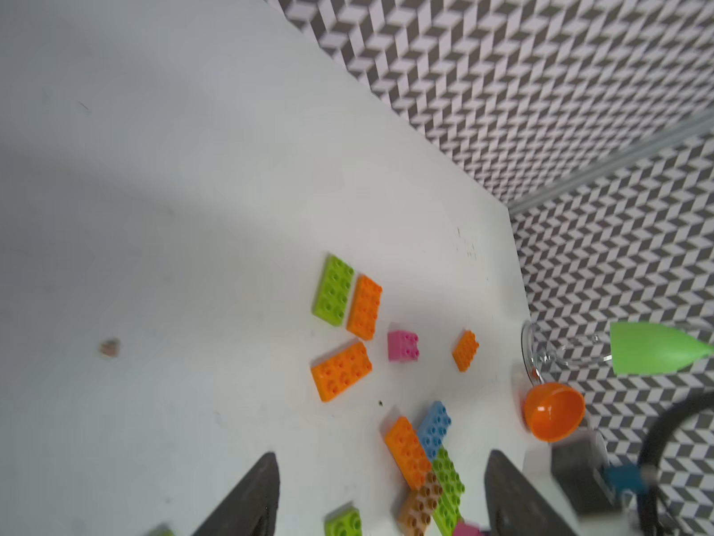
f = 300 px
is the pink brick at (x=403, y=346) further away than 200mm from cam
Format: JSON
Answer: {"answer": true}
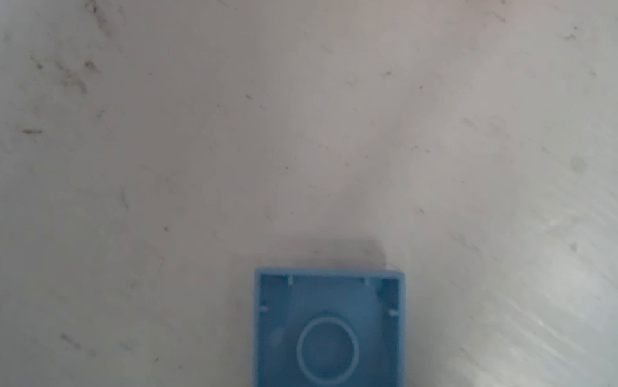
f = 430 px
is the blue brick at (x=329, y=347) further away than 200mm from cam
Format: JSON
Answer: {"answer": false}
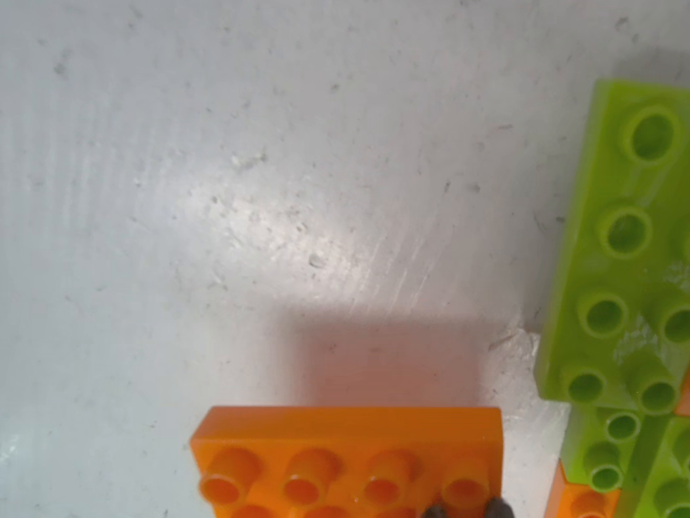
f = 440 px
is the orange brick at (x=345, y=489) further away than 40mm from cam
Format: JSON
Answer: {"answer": true}
